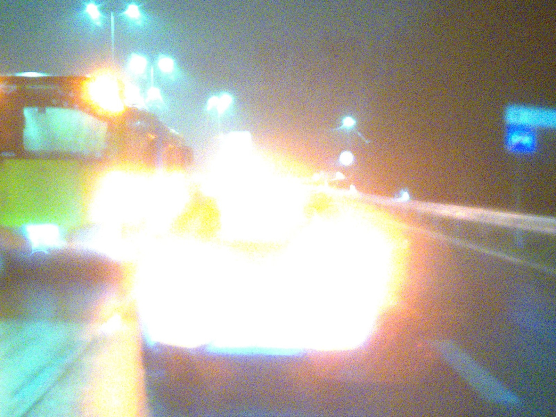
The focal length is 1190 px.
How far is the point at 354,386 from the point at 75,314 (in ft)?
32.6

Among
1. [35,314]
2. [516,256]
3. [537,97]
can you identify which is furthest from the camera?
[537,97]

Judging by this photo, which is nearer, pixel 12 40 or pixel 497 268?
pixel 497 268

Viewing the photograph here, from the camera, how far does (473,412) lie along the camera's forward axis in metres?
8.10

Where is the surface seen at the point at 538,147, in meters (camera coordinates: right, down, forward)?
(6.03, -1.40, 27.65)

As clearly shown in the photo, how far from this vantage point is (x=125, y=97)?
17.9 metres

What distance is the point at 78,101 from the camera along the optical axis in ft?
58.8

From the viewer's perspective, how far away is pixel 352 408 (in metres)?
8.21

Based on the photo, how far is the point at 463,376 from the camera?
9760 mm

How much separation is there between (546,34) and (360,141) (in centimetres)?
4785

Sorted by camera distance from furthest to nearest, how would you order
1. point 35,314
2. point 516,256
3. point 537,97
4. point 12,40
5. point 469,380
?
point 12,40 > point 537,97 > point 516,256 > point 35,314 > point 469,380

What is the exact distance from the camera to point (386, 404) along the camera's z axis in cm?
836

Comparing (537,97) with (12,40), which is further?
(12,40)

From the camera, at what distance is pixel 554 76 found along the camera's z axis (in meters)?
27.7

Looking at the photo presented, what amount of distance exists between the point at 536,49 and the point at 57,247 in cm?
1412

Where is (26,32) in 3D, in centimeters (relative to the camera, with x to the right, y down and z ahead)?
(-647, -450, 3061)

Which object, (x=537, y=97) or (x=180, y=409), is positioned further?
(x=537, y=97)

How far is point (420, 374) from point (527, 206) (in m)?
18.8

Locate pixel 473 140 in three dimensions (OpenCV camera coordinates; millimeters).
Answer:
(4582, -1591, 27963)

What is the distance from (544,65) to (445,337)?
55.6 feet

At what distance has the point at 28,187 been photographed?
17.9 metres

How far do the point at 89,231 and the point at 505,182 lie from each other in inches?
516

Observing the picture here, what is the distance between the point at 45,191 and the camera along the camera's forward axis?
17.9 meters
